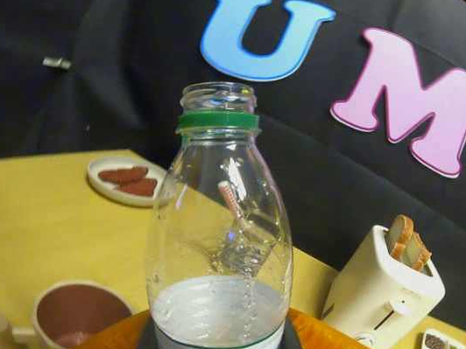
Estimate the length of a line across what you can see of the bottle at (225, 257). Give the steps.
Physical span ≈ 5.5 cm
Opposite edges: (147, 254), (292, 260)
Span in the image = √((292 - 147)² + (260 - 254)²) = 145 px
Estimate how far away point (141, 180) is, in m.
0.647
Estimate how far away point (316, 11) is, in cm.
55.0
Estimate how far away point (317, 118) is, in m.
0.620
